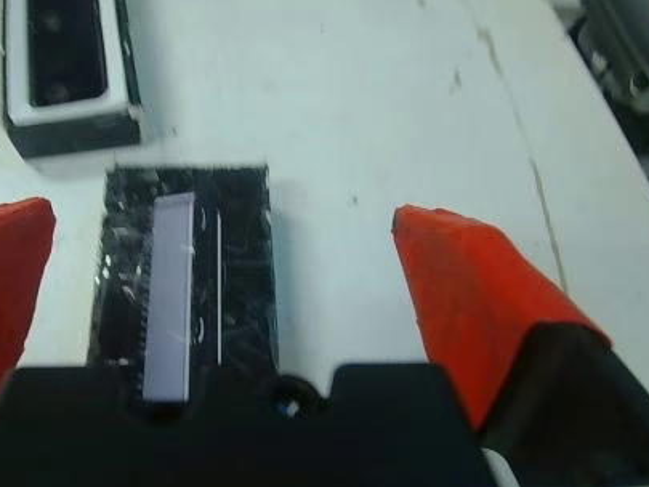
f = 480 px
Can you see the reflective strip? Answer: Yes.
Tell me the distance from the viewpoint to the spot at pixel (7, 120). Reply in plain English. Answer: About 6.1 inches.
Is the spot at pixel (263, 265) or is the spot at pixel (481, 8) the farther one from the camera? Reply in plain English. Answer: The more distant is the spot at pixel (481, 8).
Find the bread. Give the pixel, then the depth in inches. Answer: I can't tell, because I don't see any bread.
